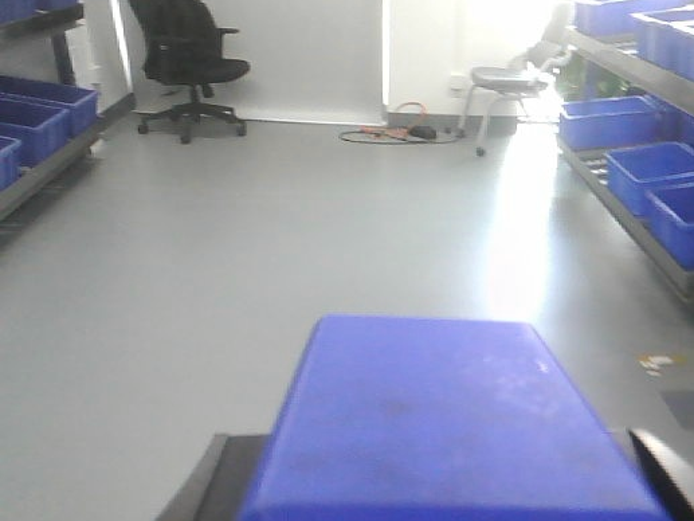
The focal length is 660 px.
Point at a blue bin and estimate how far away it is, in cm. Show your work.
Location: (673, 163)
Edge pixels: (614, 194), (690, 147)
Apparent size = √((690 - 614)² + (194 - 147)²) = 89 px
True size ≈ 35.5 cm
Distance from the camera = focal length × true size / apparent size = 660 × 35.5 / 89 = 263.3 cm
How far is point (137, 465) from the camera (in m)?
1.573
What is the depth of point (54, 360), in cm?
195.5
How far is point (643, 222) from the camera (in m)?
2.420
